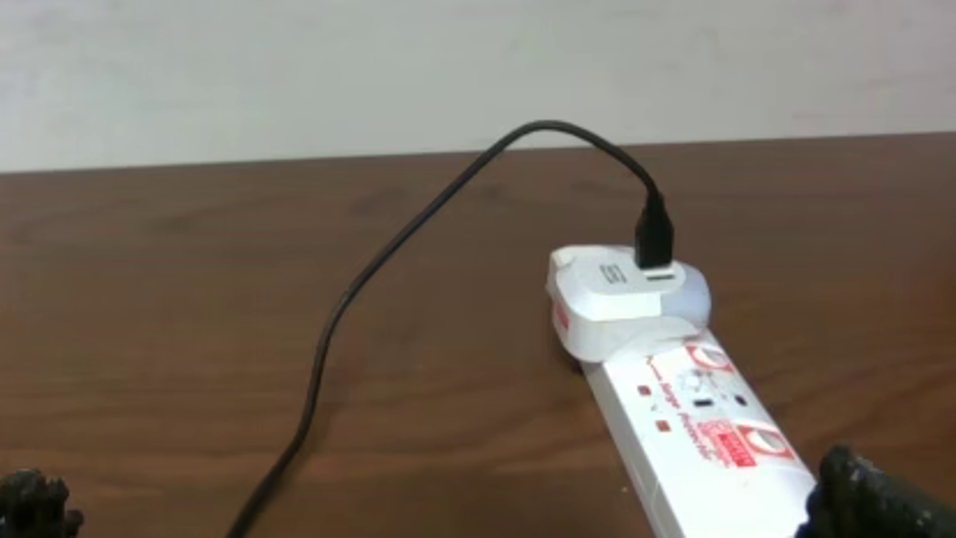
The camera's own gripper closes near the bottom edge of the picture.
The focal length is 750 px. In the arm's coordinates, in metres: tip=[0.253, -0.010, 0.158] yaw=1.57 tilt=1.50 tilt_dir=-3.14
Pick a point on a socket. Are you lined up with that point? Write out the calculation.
Socket: at (689, 435)
Spot straight below the gripper: below the image
Offset right in the image ≈ 0.104 m
Offset up in the image ≈ 0.161 m
Image right, in the arm's axes = (cos(yaw), sin(yaw)) = (cos(1.57), sin(1.57)) = (0.001, 1.000)
Image up, in the arm's axes = (-sin(yaw), cos(yaw)) = (-1.000, 0.001)
Move = offset right · image right + offset up · image up = 0.104 · (0.001, 1.000) + 0.161 · (-1.000, 0.001) = (-0.161, 0.104) m
Goal = tip + move = (0.253, -0.010) + (-0.161, 0.104) = (0.092, 0.094) m
Distance to move = √((-0.161)² + 0.104²) = 0.192 m
Lined up (within 0.02 m)? 0.192 ≥ 0.02, so no
